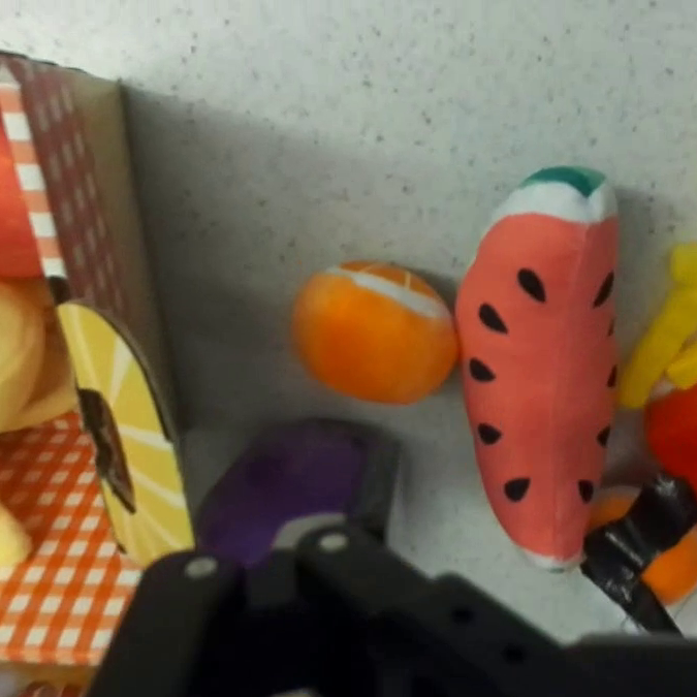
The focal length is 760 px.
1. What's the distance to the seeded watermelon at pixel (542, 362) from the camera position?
Approximately 23.5 centimetres.
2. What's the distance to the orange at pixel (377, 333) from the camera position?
Approximately 23.8 centimetres.
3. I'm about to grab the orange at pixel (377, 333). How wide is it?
Somewhere near 5.3 centimetres.
